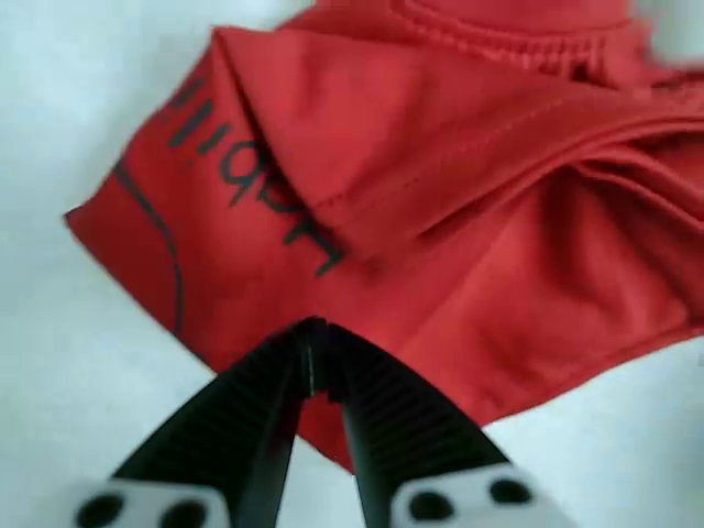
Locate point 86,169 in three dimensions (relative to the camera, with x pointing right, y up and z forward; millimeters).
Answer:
(-88, 31, 165)

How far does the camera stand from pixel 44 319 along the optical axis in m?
0.189

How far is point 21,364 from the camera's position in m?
0.197

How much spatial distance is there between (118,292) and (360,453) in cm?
12.8

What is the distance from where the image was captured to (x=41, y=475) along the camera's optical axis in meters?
0.221

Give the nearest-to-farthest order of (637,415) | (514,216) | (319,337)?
1. (319,337)
2. (514,216)
3. (637,415)

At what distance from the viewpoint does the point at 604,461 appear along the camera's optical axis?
0.211 metres

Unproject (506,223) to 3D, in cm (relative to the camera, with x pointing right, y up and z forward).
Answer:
(5.1, 1.3, 16.4)

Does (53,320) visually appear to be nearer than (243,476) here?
No

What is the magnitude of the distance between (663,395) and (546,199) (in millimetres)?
100

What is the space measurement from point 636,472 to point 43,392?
25.0 cm

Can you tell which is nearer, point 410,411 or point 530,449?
point 410,411

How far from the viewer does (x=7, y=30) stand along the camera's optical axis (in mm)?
149

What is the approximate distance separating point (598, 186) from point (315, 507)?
0.177 meters

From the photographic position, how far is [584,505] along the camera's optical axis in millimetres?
222

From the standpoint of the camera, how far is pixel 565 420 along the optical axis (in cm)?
20.3

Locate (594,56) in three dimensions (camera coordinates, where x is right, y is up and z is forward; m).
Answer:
(0.072, 0.061, 0.147)

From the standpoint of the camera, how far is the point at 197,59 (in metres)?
0.152

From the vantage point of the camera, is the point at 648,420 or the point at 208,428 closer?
the point at 208,428

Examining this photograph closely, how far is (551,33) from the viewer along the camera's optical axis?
0.144 meters

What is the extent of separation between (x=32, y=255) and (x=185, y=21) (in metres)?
0.099

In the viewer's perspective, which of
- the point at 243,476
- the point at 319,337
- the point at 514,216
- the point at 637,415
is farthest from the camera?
the point at 637,415
